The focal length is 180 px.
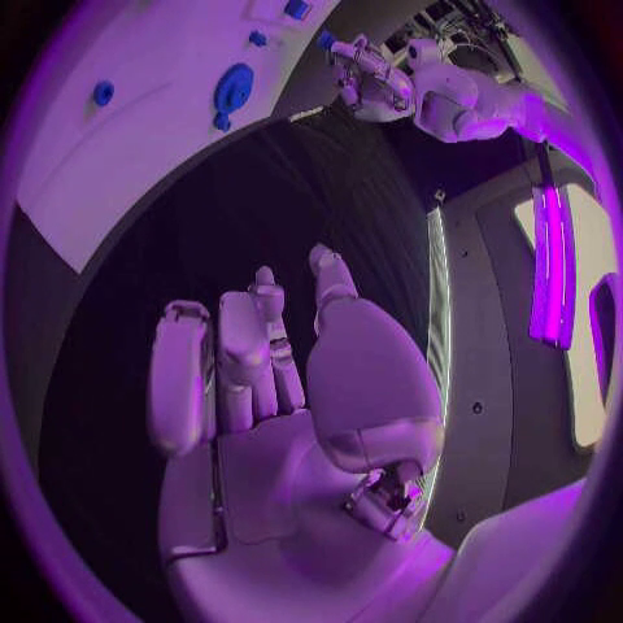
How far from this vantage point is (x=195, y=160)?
18.7 centimetres

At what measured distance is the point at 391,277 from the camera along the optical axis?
4.031 ft

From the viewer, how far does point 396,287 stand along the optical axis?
4.167 ft

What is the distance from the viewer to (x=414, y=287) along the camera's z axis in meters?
1.557

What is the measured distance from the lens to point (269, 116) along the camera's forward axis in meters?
0.264

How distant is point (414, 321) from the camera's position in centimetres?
147.2

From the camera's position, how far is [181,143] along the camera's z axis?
0.140 meters
